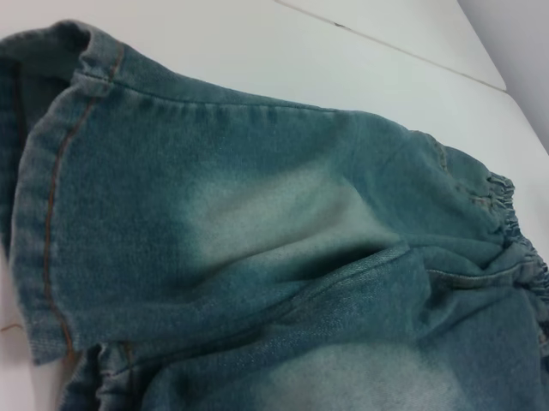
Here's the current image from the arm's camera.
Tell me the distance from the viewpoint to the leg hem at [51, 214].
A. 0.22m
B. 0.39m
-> A
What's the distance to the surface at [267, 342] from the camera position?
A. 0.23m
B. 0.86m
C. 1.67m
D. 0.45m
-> A
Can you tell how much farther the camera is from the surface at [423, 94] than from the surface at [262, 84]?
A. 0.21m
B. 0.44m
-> A
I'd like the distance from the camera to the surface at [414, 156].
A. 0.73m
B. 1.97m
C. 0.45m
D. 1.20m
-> C
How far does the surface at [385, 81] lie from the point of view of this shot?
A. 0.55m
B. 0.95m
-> A
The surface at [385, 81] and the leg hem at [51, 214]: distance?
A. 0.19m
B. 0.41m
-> B
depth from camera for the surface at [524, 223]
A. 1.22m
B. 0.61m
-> B
